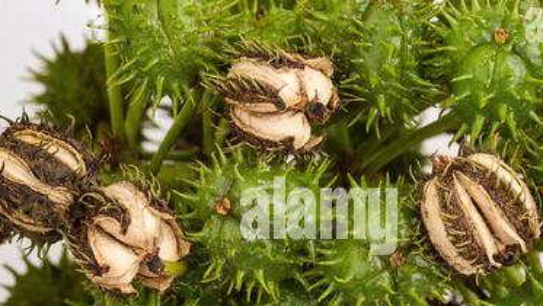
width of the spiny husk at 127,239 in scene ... 18 millimetres
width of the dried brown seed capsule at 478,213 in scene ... 19 millimetres
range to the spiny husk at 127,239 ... 281 millimetres
